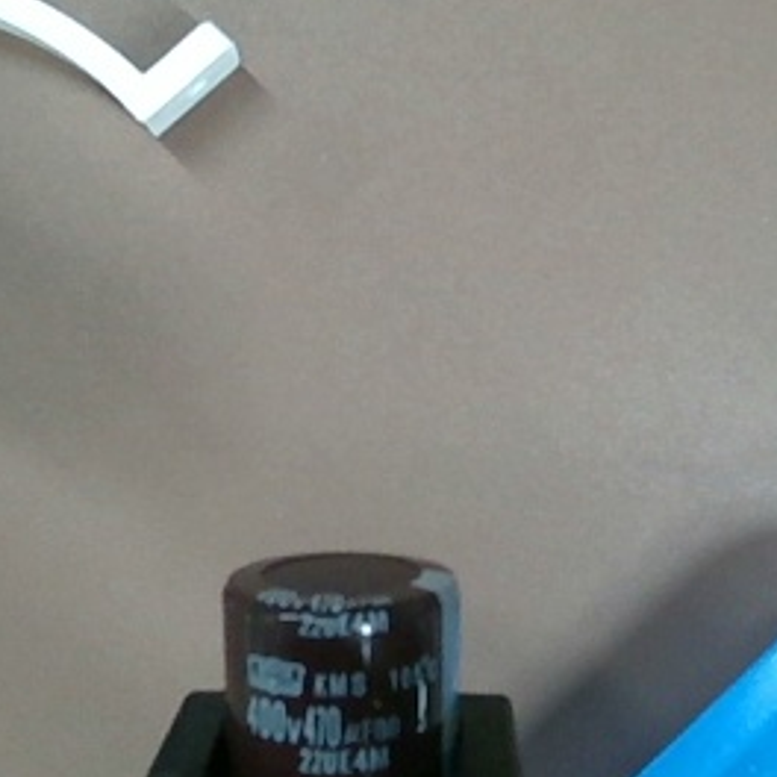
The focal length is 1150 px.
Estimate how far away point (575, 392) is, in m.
0.27
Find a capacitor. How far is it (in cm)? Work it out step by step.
Location: (336, 637)
Edges: (233, 771), (448, 771)
Size in pixels = 448 - 233 = 215 px
Physical size ≈ 2.5 cm
Distance from the camera = focal length · physical size / size in pixels = 1150 · 2.5 / 215 = 13.4 cm
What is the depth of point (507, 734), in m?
0.15
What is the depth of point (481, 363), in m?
0.26
